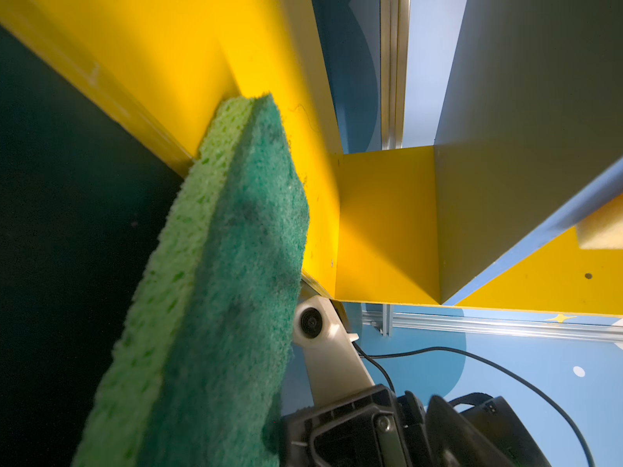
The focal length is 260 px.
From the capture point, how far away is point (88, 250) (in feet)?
0.22

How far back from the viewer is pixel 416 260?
1.016 ft

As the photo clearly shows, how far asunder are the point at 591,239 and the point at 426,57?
352 millimetres

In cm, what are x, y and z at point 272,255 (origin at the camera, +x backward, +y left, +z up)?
(-10.7, 1.6, -0.9)

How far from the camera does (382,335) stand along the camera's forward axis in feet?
2.80

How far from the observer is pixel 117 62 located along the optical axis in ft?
0.22

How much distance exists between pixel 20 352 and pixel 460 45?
12.42 inches

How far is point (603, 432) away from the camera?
0.63 meters

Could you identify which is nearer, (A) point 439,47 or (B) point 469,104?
(B) point 469,104

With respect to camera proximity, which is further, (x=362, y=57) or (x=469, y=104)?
(x=362, y=57)

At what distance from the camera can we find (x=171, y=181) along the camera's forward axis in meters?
0.09

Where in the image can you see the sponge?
(230, 283)

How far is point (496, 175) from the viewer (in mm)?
151

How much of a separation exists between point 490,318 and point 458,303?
662 mm

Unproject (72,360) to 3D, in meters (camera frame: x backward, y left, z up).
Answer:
(-0.061, 0.059, -0.029)

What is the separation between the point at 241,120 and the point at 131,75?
0.03m

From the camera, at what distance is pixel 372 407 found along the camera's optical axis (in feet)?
0.40

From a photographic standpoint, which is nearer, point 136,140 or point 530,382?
point 136,140
